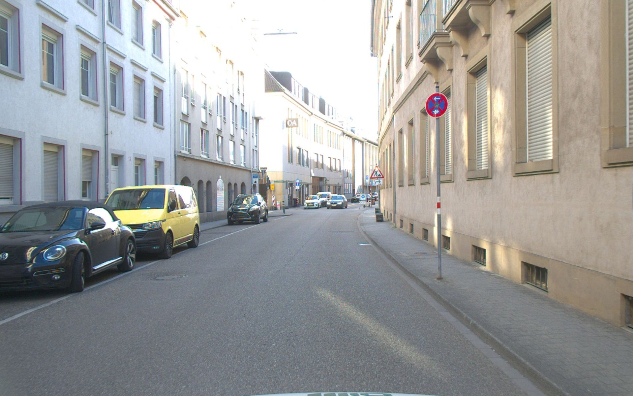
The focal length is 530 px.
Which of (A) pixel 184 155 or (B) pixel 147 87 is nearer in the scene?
(B) pixel 147 87

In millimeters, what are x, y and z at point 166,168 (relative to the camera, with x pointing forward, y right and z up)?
(24550, -7150, 1165)

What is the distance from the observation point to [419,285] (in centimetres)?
953

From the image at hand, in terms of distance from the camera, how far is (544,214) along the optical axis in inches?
308

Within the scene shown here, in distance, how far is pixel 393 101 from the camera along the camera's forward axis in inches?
1017

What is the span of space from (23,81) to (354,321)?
1116 cm

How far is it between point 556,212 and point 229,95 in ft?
104

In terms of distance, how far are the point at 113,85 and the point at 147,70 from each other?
2696mm

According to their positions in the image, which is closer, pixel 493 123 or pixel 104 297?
pixel 104 297

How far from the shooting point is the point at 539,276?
27.4ft

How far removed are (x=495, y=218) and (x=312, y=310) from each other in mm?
4489

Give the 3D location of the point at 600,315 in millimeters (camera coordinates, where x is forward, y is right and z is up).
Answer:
(6291, 3292, -1354)

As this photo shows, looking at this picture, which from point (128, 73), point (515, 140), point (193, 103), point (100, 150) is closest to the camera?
point (515, 140)

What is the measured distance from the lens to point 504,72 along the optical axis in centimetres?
935

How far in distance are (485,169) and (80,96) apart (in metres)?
12.4

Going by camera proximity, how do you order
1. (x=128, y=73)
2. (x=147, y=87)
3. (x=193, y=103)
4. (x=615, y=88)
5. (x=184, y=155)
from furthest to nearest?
(x=193, y=103) → (x=184, y=155) → (x=147, y=87) → (x=128, y=73) → (x=615, y=88)

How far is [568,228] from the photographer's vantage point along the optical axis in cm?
710

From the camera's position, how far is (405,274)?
1093 cm

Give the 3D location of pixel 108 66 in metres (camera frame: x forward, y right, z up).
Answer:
(18.62, -7.45, 4.27)

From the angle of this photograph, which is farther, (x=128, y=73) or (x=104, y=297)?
(x=128, y=73)

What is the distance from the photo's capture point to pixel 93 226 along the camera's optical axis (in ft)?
33.3

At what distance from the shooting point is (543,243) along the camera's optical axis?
7894 millimetres

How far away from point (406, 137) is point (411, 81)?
2370mm
